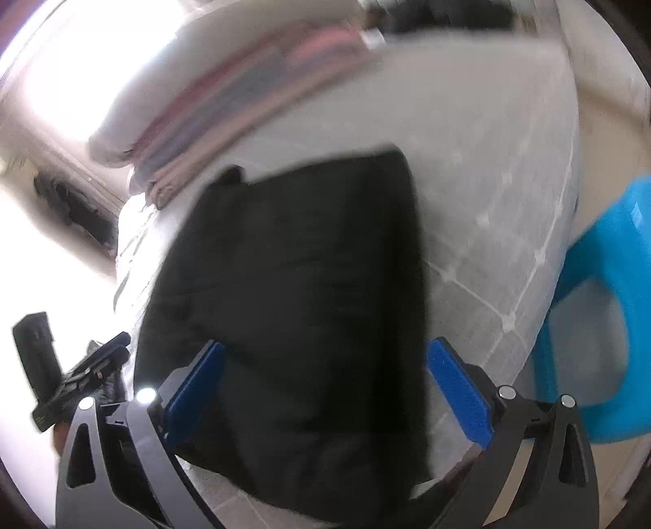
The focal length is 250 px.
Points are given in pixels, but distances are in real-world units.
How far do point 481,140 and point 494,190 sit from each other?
9.8 cm

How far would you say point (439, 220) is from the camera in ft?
0.800

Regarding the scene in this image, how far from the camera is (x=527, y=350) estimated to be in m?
0.152

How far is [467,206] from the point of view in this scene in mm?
235

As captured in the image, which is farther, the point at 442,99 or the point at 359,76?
the point at 359,76

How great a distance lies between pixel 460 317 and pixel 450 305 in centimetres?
1.5

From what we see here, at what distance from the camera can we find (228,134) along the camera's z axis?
0.592 meters

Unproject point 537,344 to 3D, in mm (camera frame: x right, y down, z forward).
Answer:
(175, 62, 148)

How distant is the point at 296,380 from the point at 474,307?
6.22 inches

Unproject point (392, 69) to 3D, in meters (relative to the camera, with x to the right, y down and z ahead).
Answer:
(0.166, -0.522, 0.478)

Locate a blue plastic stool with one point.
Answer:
(602, 309)

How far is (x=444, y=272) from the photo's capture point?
0.715 ft

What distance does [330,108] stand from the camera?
1.553ft

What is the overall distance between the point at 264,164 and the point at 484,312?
455 mm

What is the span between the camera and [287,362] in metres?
0.157

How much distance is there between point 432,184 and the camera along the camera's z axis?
26.8 centimetres

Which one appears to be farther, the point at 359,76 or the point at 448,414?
the point at 359,76

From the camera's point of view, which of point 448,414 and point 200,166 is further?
point 200,166
